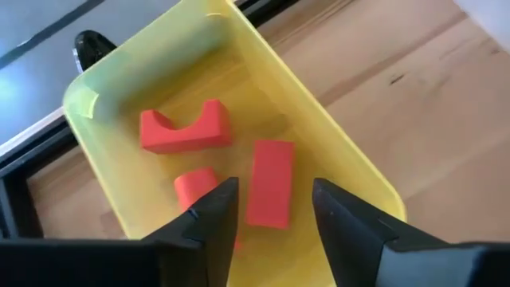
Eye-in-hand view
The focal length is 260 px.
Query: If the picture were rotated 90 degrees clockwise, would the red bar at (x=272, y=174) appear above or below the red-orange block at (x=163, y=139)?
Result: below
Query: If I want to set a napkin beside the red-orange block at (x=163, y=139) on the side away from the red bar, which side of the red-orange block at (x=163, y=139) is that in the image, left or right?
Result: left
